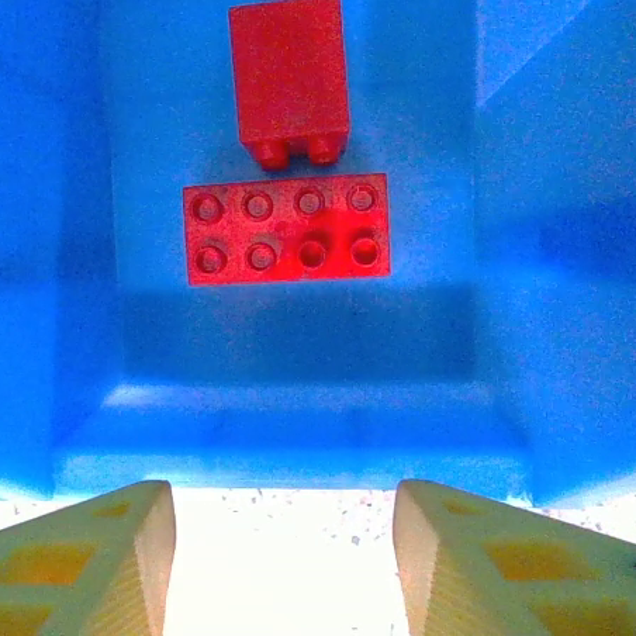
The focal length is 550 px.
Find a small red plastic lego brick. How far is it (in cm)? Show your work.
Location: (287, 41)
Endpoints: (283, 0), (297, 154)
Size in pixels = √((297 - 283)² + (154 - 0)²) = 155 px
True size ≈ 4.3 cm
Distance from the camera = focal length · true size / size in pixels = 550 · 4.3 / 155 = 15.3 cm
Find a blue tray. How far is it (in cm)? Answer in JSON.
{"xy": [24, 114], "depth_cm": 14.1}
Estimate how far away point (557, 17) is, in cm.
12.0
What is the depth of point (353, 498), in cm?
20.0
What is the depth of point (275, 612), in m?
0.208
